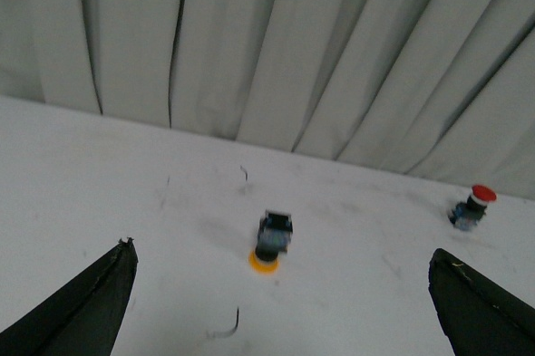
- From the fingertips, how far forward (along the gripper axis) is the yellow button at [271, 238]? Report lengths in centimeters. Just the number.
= 24.0
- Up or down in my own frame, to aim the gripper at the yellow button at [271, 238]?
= down
